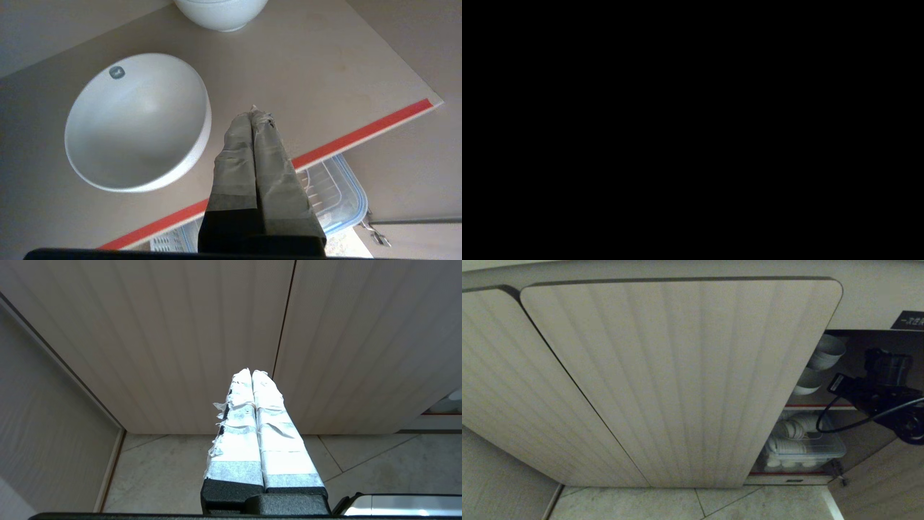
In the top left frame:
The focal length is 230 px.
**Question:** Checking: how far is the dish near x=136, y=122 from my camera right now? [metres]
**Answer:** 0.221

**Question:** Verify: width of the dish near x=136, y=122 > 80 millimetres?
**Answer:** yep

